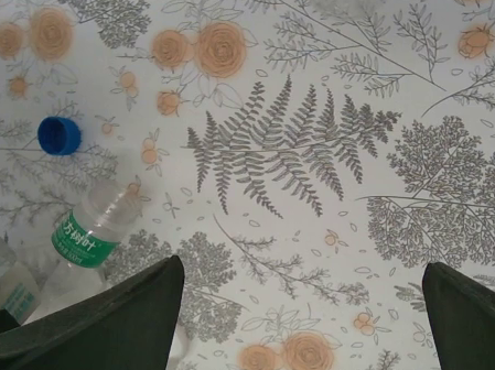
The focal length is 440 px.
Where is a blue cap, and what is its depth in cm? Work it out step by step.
Position in the image: (58, 133)
Endpoints: (38, 135), (81, 135)
Size in pixels = 81 - 38 = 43 px
Physical size: about 3.5 cm
Depth = focal length * physical size / size in pixels = 440 * 3.5 / 43 = 35.8 cm
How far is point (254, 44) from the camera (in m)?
0.308
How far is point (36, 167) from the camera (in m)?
0.364
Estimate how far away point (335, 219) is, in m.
0.313
